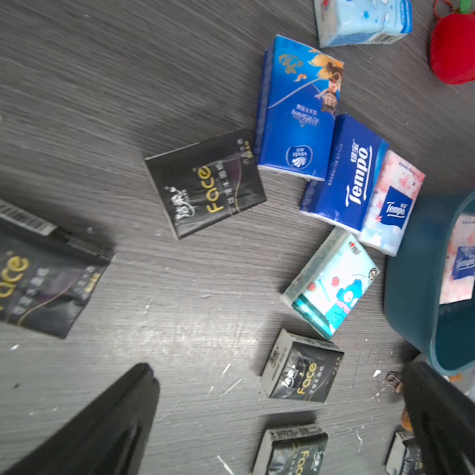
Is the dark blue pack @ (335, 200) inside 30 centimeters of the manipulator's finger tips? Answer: yes
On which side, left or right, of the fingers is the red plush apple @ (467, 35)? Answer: right
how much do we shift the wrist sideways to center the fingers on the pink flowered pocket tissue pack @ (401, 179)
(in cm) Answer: right 10.6 centimeters
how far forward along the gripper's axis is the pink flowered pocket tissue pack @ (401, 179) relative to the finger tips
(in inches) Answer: about 6.0 inches
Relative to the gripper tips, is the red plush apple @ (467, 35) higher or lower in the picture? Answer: higher
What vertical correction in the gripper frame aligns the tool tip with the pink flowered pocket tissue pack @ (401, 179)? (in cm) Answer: up 2.3 centimeters
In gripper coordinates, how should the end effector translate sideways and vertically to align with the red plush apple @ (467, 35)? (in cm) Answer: right 16.5 centimeters / up 12.5 centimeters
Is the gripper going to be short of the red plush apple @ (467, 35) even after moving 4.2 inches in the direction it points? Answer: yes
